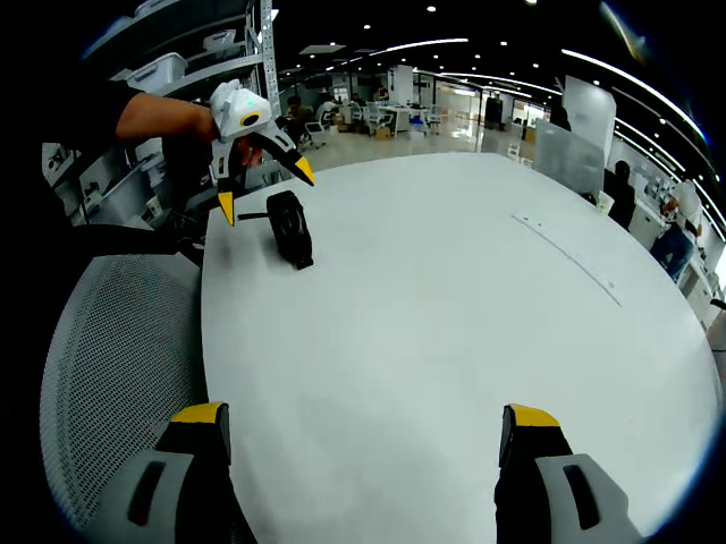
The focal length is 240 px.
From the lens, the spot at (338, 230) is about 0.360 meters away.
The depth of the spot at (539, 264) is 0.304 meters.
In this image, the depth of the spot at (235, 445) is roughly 0.150 meters.
